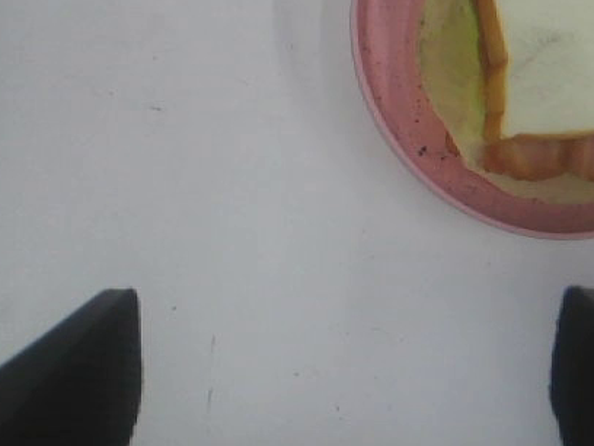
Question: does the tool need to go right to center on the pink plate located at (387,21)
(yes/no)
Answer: yes

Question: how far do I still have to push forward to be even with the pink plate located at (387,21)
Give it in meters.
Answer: 0.275 m or so.

